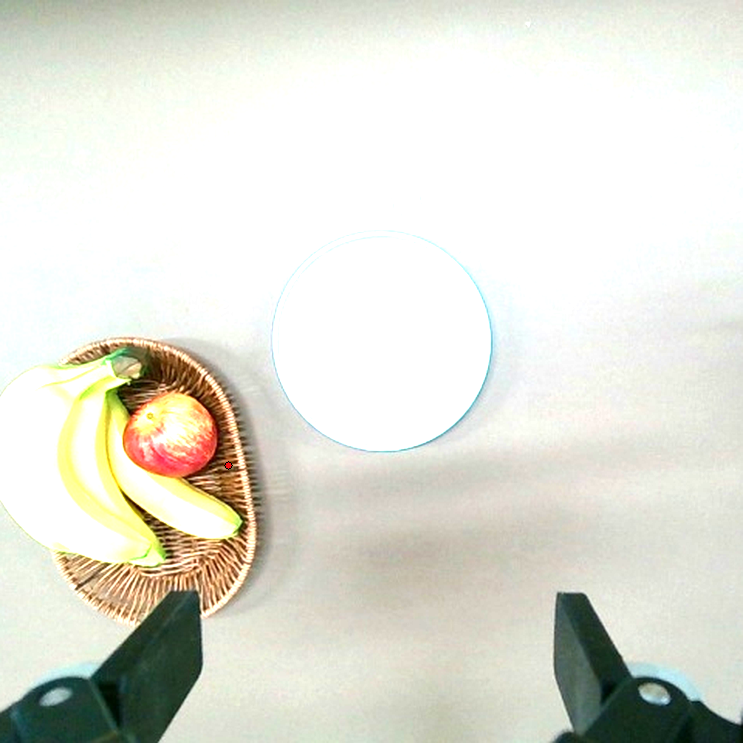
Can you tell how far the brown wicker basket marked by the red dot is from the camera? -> The brown wicker basket marked by the red dot lies at roughly 56.6 cm from the camera.
